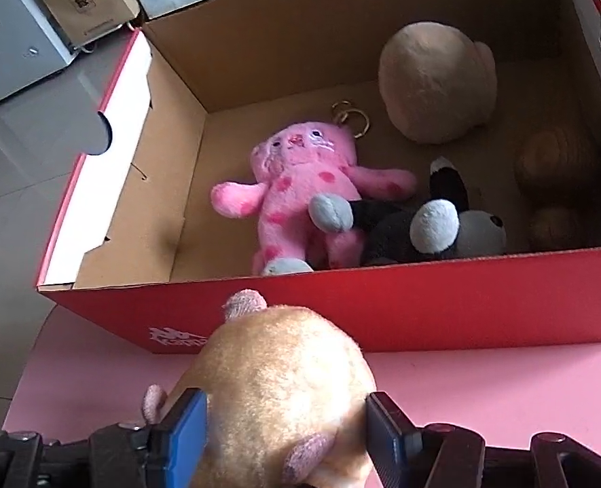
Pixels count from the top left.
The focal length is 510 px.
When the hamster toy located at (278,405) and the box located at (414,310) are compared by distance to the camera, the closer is the hamster toy.
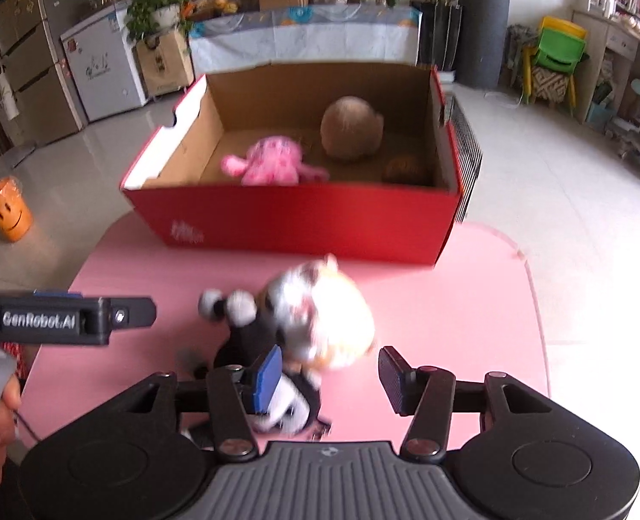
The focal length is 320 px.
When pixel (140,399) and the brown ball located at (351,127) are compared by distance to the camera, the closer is pixel (140,399).
